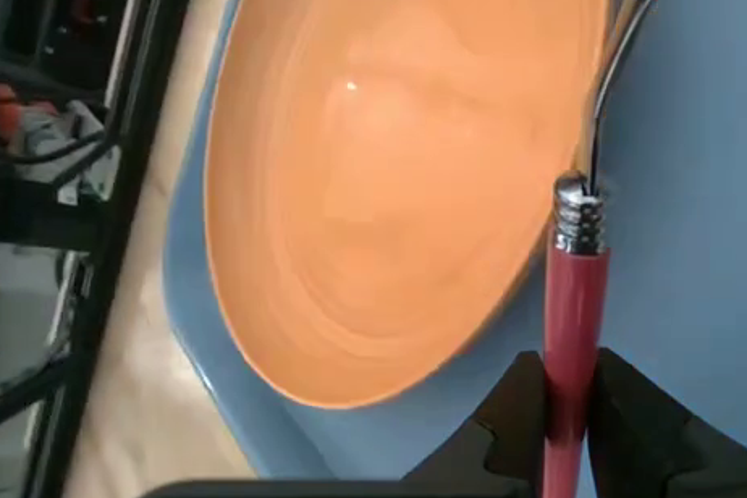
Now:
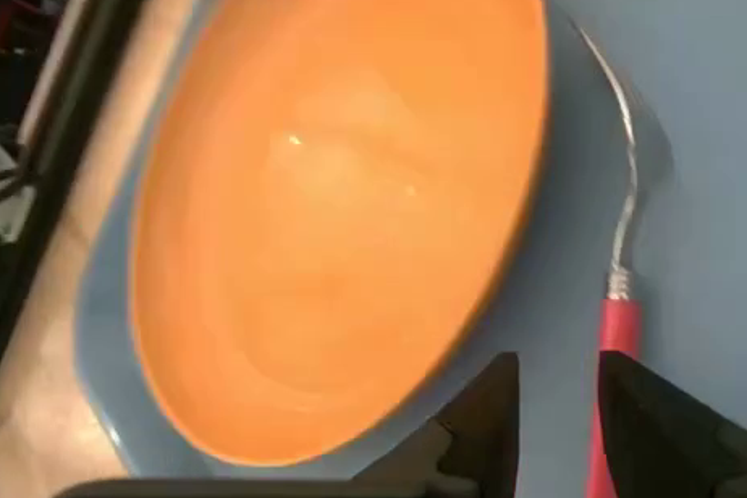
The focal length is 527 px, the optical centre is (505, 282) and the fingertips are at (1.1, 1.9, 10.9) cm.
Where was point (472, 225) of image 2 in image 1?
[529, 165]
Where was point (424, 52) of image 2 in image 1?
out of view
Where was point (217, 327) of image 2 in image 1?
[287, 275]
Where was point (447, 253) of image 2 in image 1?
[503, 195]
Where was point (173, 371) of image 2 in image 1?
[250, 318]
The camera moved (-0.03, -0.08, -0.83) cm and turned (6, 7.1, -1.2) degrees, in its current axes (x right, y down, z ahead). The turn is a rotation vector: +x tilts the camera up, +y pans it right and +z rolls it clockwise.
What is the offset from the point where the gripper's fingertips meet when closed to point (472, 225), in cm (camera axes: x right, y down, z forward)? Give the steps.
In image 1: (529, 165)
Lens distortion: small
Corrected for the turn = (529, 165) rotated by (-6, -7.1, 1.2) degrees = (466, 222)
Shift in x = 466 - 472 = -6 px, too small to triangulate
Depth ≈ 17.8 cm
Right of the camera = (x - centre x) * depth / focal length = (472 - 505) * 17.8 / 527 = -1.1 cm
Down from the camera = (y - centre y) * depth / focal length = (225 - 282) * 17.8 / 527 = -1.9 cm
Offset = (right, down, depth) - fingertips = (-1.1, -1.9, 17.8) - (1.1, 1.9, 10.9) = (-2.2, -3.8, 6.9) cm
Is that point where the fingertips would close? no
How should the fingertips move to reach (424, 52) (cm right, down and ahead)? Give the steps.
In image 1: out of view, so can't triangulate
Depth ≈ 20.6 cm
Right of the camera = (x - centre x) * depth / focal length = (424 - 505) * 20.6 / 527 = -3.2 cm
Down from the camera = (y - centre y) * depth / focal length = (52 - 282) * 20.6 / 527 = -9.0 cm
Offset = (right, down, depth) - fingertips = (-3.2, -9.0, 20.6) - (1.1, 1.9, 10.9) = (-4.3, -10.9, 9.7) cm
Is that point where the fingertips would close? no
